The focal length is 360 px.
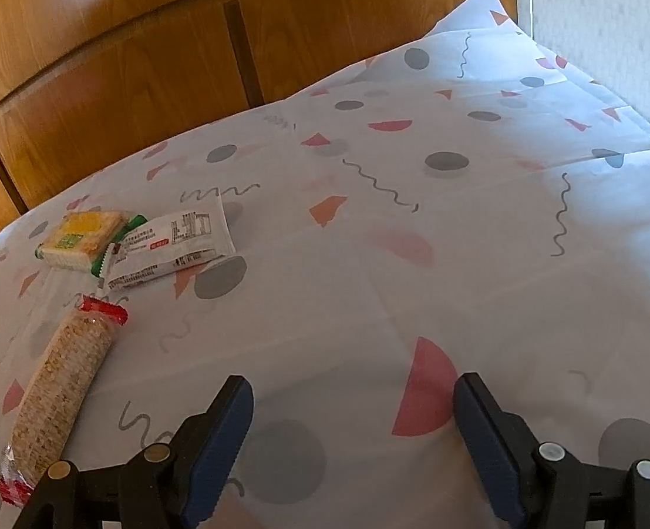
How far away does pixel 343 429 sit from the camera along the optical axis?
108 millimetres

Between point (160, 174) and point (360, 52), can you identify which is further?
point (360, 52)

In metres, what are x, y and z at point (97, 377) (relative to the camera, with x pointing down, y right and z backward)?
(0.053, -0.111, -0.143)

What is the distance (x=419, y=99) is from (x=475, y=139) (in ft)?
0.361

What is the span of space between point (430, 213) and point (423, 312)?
6.9 centimetres

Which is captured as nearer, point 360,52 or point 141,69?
point 141,69

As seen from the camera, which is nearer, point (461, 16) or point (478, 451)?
point (478, 451)

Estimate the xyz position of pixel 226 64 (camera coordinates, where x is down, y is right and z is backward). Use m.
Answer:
(-0.236, -0.120, -0.370)

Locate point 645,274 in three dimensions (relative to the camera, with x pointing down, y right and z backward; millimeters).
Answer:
(3, 154, -123)

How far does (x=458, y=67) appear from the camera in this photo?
1.223ft

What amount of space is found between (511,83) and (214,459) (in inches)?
17.44

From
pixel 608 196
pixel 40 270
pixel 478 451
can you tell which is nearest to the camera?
pixel 478 451

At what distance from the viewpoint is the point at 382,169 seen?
22.8cm

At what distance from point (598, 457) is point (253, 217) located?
0.208m

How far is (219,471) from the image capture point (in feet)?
0.257

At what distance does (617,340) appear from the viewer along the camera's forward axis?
10.5 centimetres

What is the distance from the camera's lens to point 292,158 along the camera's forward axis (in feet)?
0.874

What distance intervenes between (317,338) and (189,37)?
38.5 centimetres

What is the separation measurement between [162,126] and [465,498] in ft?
1.520

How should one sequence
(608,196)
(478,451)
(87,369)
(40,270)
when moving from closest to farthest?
(478,451) < (87,369) < (608,196) < (40,270)

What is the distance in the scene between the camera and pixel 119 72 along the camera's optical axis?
1.104 ft

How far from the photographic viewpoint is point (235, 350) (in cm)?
14.2

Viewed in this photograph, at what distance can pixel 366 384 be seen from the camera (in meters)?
0.119
